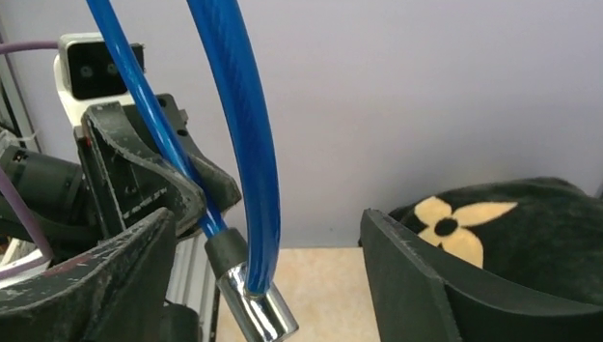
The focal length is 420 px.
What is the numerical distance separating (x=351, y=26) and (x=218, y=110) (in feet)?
0.78

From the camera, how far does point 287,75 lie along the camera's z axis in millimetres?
624

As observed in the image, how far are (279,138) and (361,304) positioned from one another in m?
0.30

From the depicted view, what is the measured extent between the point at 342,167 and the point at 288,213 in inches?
5.44

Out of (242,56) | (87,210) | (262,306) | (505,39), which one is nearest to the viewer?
(242,56)

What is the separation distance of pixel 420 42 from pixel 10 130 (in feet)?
2.08

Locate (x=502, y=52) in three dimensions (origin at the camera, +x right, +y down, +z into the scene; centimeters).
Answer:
(30.0, -17.7, 62.9)

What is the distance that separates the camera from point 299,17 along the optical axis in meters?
0.57

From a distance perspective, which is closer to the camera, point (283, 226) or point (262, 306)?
point (262, 306)

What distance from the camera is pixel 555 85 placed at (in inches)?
26.29

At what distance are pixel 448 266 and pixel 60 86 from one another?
0.29 m

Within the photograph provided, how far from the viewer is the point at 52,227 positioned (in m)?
0.32

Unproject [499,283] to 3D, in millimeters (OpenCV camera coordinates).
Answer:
(40, 22, 86)

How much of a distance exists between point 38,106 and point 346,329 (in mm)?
584

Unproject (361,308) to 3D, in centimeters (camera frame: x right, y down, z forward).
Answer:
(9.4, 21.7, 67.0)

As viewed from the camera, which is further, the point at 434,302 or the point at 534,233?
the point at 534,233

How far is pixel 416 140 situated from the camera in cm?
70.9

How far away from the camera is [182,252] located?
73.8 cm

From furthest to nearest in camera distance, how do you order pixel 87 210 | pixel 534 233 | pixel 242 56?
1. pixel 534 233
2. pixel 87 210
3. pixel 242 56

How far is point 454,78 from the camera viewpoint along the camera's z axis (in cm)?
64.8

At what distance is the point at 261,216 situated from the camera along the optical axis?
0.468 ft

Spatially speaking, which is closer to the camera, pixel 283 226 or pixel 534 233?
pixel 534 233

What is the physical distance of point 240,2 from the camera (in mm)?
556
